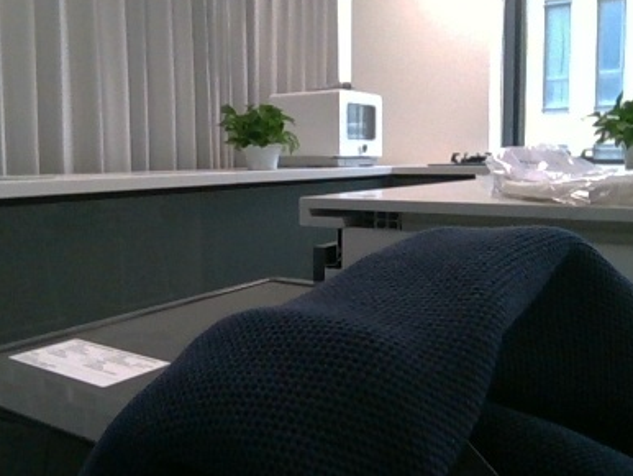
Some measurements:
the spot at pixel [561, 160] depth (from camera) - 1039 mm
the spot at pixel [632, 399] depth estimate - 102 mm
the spot at pixel [548, 407] distance to camera - 101 mm
line length the spot at pixel [561, 160] to the spot at pixel [632, 399] - 1006 mm
